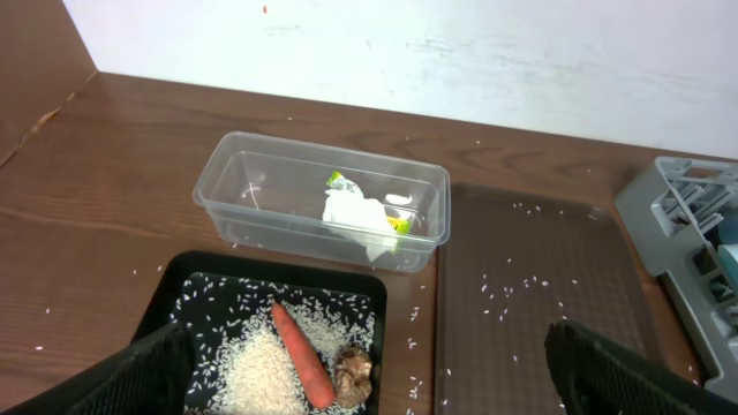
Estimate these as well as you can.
the carrot relative offset (hand frame) - 0.065 meters left, 0.270 meters down, 0.217 meters forward
